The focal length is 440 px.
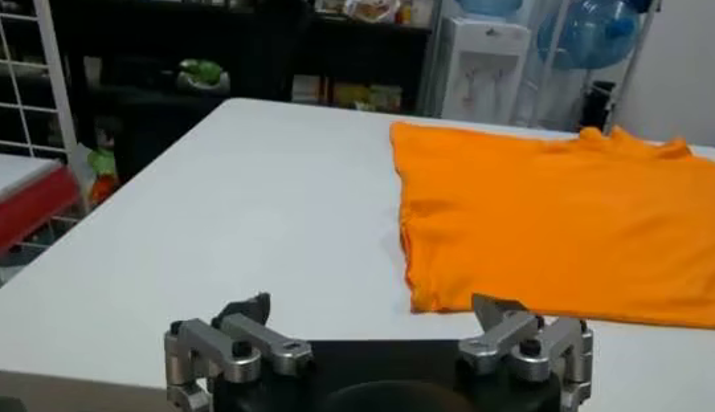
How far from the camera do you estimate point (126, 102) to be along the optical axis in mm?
1100

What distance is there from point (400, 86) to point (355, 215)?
1698 mm

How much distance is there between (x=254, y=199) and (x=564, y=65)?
1.727m

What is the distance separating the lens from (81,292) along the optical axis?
0.307 meters

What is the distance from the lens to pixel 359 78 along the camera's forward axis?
6.645 ft

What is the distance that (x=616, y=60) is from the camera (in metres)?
1.643

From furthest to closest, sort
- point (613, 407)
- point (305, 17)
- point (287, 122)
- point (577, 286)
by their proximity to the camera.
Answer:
point (305, 17) → point (287, 122) → point (577, 286) → point (613, 407)

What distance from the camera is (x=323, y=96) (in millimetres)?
2025

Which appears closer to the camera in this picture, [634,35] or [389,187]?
[389,187]

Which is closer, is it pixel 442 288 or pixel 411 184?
pixel 442 288

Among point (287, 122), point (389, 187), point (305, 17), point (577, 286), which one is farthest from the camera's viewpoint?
point (305, 17)

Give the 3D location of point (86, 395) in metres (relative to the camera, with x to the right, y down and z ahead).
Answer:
(-0.157, 0.109, 0.249)

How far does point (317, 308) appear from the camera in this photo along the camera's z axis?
317mm

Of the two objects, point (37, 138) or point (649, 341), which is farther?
point (37, 138)

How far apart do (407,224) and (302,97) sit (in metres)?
1.700

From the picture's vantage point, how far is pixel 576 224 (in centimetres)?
46.0

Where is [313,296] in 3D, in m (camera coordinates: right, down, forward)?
(-0.034, 0.068, 0.329)

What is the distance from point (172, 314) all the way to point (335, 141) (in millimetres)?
380

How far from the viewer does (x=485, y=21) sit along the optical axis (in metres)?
1.675

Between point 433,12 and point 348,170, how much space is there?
143.6 cm

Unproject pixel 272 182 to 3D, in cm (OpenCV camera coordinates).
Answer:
(-9.6, -2.7, 48.8)

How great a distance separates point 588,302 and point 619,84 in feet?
6.964

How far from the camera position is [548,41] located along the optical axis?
174.5cm
